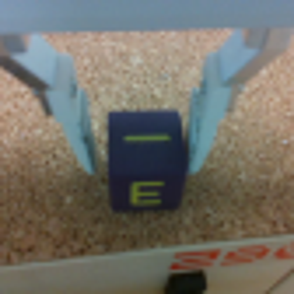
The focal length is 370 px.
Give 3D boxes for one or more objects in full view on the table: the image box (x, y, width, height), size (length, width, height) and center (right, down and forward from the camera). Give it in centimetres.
1. dark blue letter block: [108, 112, 78, 98]; [3.4, 3.3, 3.7]; [-0.1, 0.9, 17.6] cm

